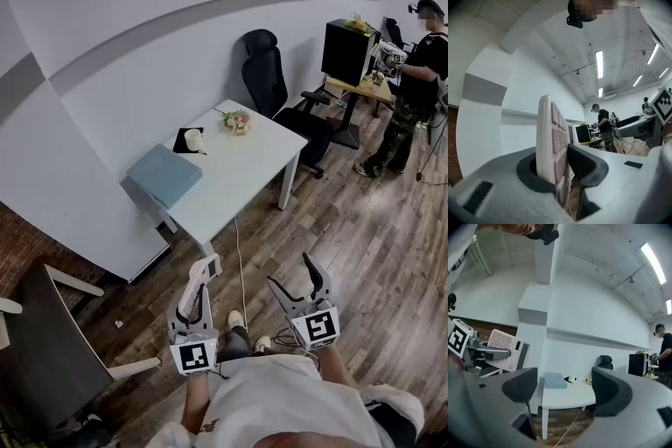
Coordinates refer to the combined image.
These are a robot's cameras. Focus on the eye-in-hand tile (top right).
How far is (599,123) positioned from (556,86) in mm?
1592

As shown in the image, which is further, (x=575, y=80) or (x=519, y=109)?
(x=575, y=80)

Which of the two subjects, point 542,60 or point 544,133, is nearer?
point 544,133

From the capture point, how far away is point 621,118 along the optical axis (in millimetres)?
3635

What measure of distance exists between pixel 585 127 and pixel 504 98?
1.903 metres

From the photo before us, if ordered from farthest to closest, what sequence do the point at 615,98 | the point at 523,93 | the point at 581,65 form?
the point at 615,98, the point at 581,65, the point at 523,93

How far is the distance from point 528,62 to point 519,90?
2.502ft

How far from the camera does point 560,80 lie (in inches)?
94.93

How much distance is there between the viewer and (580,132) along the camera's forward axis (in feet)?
6.105

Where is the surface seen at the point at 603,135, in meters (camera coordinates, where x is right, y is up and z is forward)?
(1.131, -0.598, 1.469)

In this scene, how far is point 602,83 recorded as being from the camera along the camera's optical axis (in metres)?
3.354

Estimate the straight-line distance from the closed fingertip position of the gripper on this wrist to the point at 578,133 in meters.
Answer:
1.955

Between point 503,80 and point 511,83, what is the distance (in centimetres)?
27.9

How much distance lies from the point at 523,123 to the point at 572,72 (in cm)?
224.7

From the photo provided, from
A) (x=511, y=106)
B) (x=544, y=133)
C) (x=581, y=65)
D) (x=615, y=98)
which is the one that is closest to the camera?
(x=544, y=133)

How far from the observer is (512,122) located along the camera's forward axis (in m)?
0.767

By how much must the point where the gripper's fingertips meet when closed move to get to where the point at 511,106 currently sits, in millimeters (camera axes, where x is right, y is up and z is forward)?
(-566, 109, 555)

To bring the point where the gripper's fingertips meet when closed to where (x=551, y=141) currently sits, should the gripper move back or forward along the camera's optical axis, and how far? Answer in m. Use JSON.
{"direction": "back", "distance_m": 0.050}

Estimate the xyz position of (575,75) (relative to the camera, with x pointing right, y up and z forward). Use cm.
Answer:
(66.0, 161.2, 264.8)

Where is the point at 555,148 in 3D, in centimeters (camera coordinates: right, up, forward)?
(-0.4, -3.9, 6.5)

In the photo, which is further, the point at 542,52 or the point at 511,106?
the point at 542,52

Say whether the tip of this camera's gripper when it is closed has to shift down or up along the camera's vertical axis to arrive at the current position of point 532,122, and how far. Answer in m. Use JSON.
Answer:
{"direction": "down", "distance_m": 0.128}

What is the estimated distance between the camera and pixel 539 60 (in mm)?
1470

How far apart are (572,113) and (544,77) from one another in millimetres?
1652

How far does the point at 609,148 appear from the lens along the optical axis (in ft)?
4.198

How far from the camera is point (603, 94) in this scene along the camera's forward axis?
417.3 cm

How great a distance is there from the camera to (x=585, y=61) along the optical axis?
188.6 centimetres
